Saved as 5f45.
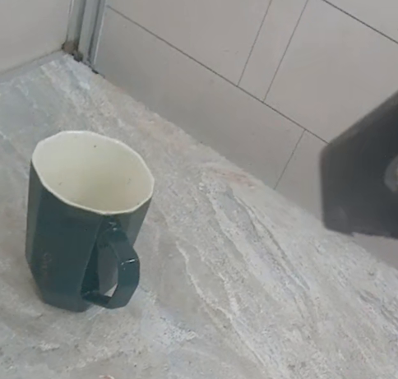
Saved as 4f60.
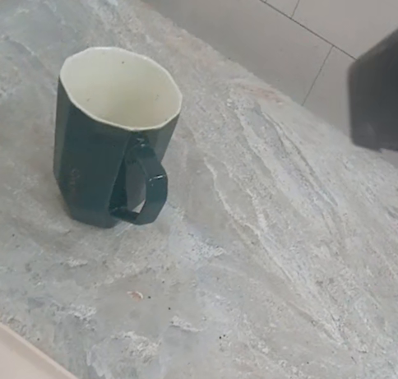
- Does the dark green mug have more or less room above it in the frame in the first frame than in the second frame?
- more
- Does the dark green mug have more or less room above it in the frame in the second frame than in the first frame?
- less
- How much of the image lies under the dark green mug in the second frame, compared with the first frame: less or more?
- more
